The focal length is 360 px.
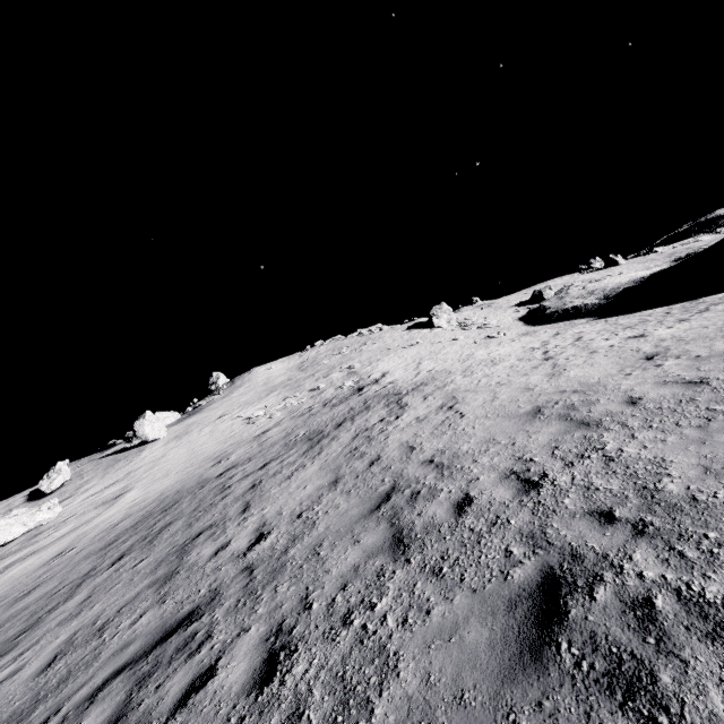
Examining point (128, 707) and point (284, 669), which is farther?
point (128, 707)

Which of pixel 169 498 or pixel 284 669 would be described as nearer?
pixel 284 669

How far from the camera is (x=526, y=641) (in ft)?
9.80

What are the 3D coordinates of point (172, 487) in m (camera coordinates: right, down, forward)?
(-8.98, 5.92, 17.16)

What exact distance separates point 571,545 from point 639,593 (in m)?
0.88

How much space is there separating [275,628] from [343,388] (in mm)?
23272

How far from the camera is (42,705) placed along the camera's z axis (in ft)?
18.0

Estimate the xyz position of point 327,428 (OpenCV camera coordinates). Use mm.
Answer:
(-1510, 2896, 15844)

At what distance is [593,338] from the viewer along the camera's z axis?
56.3ft

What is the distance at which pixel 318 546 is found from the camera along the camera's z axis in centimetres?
641

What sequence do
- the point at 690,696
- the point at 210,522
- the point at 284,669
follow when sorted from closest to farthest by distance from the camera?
the point at 690,696 → the point at 284,669 → the point at 210,522

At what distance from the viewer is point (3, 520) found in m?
18.2

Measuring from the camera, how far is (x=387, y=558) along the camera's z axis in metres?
5.14

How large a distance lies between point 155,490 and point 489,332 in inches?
1244

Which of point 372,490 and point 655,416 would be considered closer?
point 655,416

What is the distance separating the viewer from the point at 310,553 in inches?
248

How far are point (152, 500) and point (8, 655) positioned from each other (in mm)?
8567

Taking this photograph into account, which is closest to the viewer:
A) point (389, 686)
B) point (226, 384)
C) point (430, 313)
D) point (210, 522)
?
point (389, 686)

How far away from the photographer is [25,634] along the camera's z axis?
8500 mm

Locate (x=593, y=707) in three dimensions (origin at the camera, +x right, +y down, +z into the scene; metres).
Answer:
(1.48, 2.21, 2.32)

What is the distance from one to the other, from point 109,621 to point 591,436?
9.85m

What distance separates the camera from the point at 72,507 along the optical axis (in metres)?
20.3

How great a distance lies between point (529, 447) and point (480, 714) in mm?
4751
